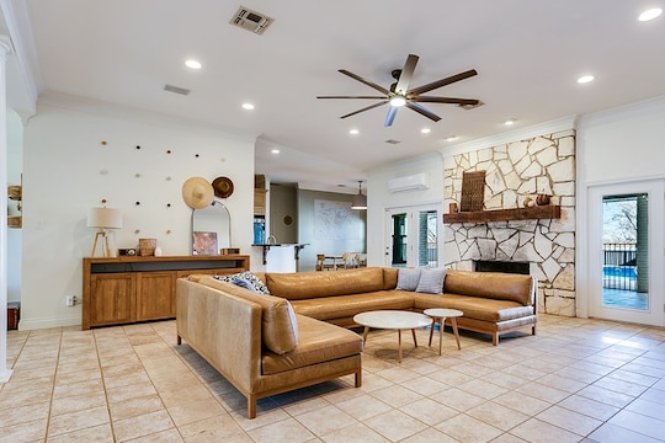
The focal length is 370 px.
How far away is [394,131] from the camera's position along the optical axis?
6.37 metres

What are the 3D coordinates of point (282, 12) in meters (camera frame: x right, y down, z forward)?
(-0.41, -1.75, 3.23)

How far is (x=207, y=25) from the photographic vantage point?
3460mm

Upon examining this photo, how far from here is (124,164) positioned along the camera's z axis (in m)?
5.69

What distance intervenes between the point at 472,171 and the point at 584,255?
7.96 feet

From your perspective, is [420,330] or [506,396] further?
[420,330]

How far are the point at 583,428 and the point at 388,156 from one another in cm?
661

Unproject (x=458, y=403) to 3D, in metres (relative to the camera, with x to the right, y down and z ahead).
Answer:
(0.92, 1.32, 2.59)

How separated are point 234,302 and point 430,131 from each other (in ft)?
15.9

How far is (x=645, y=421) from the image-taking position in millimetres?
2254

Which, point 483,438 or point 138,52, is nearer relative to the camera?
point 483,438

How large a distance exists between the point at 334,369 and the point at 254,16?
2999 millimetres

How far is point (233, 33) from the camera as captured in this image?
141 inches

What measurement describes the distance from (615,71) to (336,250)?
9.16 metres

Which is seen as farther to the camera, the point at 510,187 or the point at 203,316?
the point at 510,187

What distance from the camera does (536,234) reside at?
5986mm

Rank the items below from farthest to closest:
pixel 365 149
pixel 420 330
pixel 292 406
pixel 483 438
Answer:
pixel 365 149 → pixel 420 330 → pixel 292 406 → pixel 483 438

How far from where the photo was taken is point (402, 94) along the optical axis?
3.81 meters

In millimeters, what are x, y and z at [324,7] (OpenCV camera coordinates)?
(-56, -1749, 3143)

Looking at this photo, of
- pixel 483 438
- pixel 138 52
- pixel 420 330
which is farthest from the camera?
pixel 420 330

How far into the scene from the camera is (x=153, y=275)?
17.7 ft

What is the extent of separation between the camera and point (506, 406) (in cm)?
251

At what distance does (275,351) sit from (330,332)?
1.90ft
